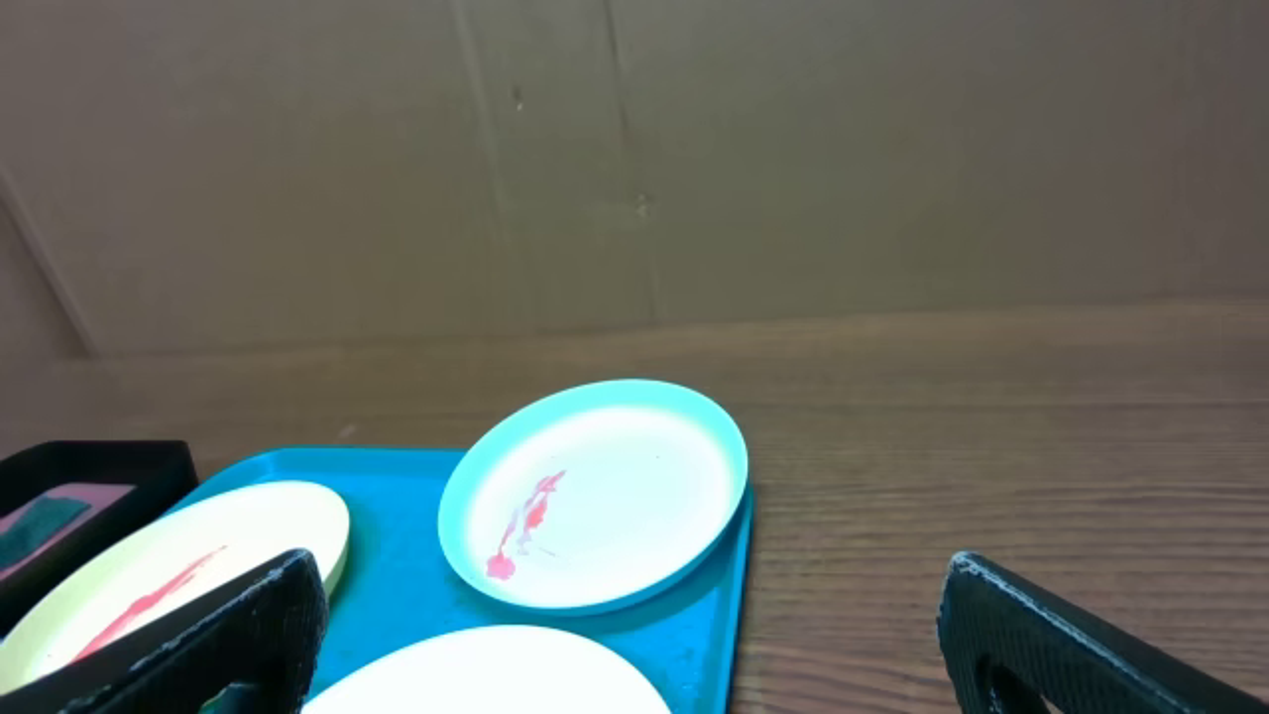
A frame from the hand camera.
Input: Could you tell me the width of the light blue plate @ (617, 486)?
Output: 7.2 in.
